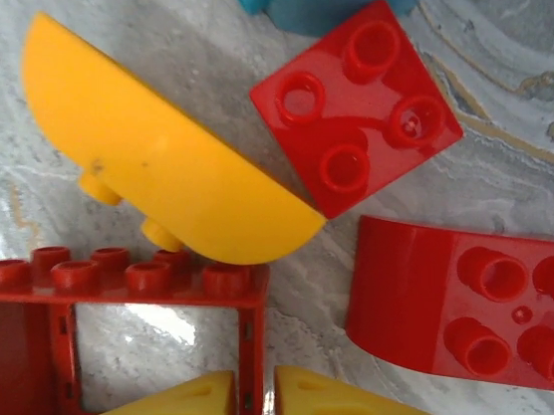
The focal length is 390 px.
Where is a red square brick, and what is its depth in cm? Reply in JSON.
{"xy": [359, 109], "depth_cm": 7.7}
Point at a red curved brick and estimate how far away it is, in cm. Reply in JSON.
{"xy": [458, 299], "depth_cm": 8.1}
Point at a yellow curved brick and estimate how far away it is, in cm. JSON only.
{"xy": [150, 168], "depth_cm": 7.0}
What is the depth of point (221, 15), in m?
0.095
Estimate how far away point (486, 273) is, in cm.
8.0
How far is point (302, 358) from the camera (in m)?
0.105
